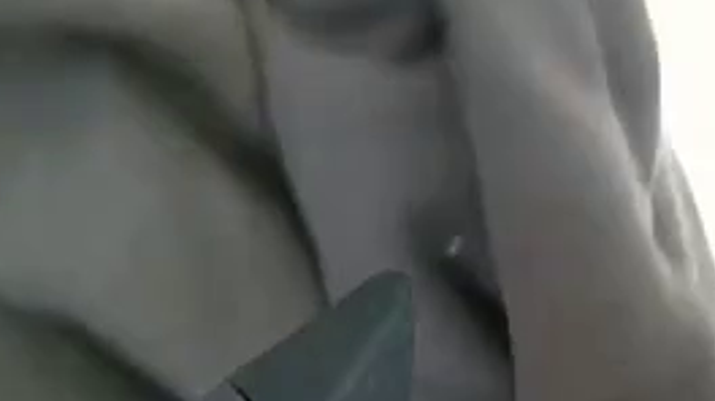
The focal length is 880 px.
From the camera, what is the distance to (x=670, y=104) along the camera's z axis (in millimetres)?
481

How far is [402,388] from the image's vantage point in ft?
0.324

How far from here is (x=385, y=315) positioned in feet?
0.306

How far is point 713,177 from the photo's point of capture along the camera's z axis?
1.636ft

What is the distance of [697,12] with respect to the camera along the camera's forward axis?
0.520m
